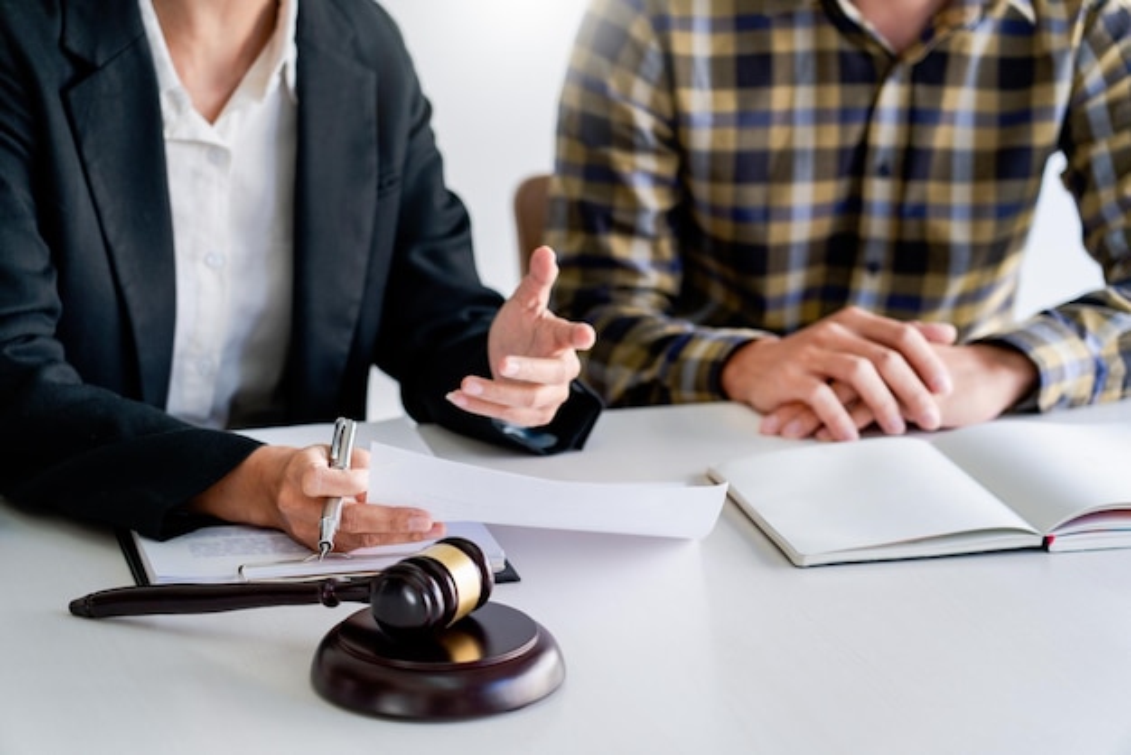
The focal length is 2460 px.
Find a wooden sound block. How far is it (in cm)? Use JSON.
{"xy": [439, 667], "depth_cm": 118.3}
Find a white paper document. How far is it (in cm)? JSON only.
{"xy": [275, 555], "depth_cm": 135.3}
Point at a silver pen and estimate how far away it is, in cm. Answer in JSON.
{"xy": [335, 503], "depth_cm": 134.6}
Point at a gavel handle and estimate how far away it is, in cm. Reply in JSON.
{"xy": [215, 596], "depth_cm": 125.0}
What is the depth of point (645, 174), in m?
1.919
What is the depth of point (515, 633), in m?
1.222
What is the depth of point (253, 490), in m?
1.390
